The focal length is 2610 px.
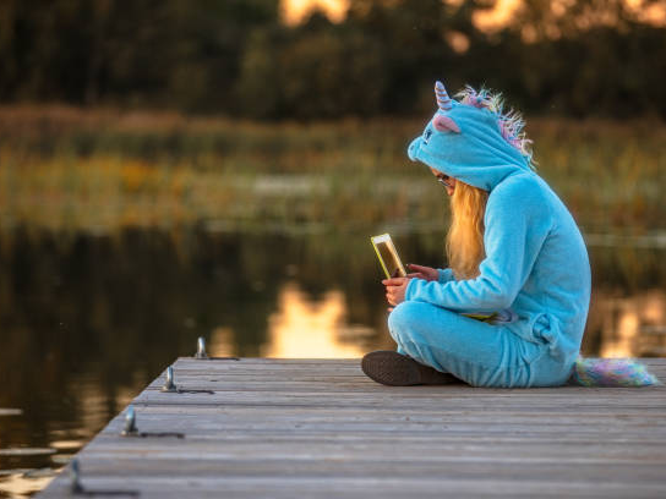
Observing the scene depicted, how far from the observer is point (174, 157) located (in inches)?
1768

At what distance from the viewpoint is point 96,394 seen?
13103 mm

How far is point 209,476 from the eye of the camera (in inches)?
242

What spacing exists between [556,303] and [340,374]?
1452 mm

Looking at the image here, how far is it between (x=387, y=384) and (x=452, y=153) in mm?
943

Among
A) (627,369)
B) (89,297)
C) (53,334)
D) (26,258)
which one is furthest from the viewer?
(26,258)

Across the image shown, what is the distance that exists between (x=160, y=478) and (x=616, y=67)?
213 feet

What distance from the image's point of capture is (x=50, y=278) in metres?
23.1

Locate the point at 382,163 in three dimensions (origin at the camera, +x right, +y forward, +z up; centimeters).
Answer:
(74, 3914, 129)

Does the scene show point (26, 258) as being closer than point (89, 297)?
No

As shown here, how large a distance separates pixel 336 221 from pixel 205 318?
14.5 meters

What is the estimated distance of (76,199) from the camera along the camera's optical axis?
126 ft

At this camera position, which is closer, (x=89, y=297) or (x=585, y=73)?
(x=89, y=297)

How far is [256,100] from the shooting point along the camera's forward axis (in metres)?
76.5

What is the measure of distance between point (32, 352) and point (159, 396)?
7.39 metres

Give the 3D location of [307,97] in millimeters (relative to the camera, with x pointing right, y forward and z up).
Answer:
(-722, 75136, 4383)

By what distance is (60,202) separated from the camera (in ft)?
125

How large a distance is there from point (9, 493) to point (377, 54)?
65419mm

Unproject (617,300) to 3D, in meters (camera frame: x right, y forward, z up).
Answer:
(2.25, 20.68, -0.40)

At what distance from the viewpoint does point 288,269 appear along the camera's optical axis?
24504 millimetres

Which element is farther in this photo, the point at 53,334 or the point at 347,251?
the point at 347,251

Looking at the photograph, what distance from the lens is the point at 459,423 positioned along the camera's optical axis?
24.4 feet

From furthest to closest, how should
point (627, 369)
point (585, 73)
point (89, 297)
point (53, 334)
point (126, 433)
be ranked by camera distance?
point (585, 73) > point (89, 297) > point (53, 334) > point (627, 369) > point (126, 433)
